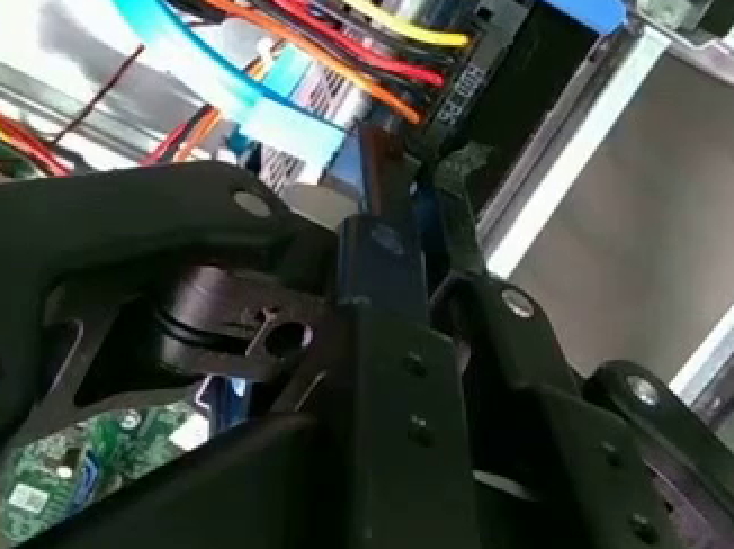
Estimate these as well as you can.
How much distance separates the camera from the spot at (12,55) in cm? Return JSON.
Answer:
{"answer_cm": 29.4}
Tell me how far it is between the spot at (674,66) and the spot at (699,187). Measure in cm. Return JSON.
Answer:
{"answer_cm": 5.1}
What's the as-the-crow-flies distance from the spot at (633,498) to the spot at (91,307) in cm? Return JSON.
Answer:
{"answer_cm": 5.8}
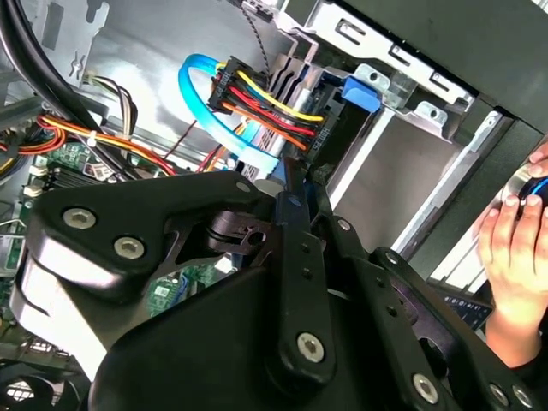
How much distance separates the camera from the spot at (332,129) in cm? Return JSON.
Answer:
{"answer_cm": 15.2}
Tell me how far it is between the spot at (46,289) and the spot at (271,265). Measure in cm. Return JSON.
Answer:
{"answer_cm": 5.0}
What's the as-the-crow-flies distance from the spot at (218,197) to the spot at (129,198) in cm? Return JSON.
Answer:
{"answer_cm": 2.6}
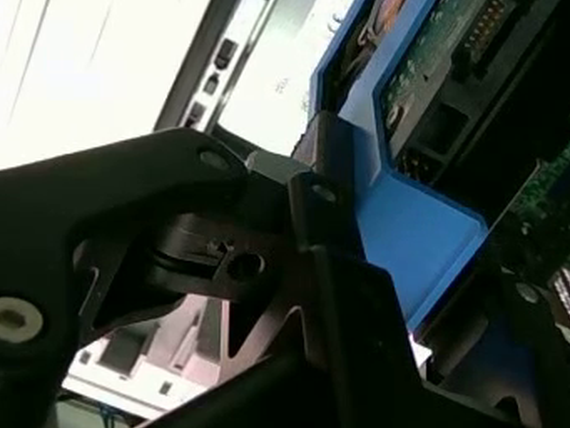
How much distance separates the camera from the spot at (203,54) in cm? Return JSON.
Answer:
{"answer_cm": 29.9}
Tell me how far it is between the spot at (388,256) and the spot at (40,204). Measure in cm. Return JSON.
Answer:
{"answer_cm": 6.7}
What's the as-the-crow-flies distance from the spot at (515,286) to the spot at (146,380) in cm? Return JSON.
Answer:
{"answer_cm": 56.0}
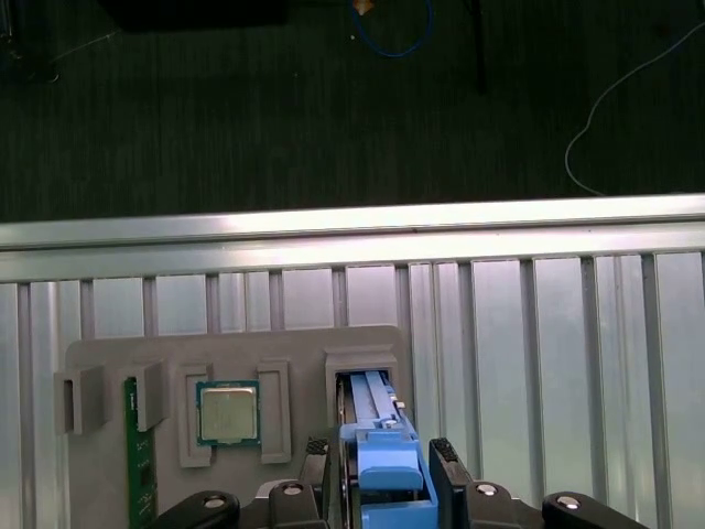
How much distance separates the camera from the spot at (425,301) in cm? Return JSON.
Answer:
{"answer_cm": 27.5}
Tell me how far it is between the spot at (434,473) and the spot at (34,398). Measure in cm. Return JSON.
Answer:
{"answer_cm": 26.2}
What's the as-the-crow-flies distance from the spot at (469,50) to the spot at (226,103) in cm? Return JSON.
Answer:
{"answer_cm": 63.6}
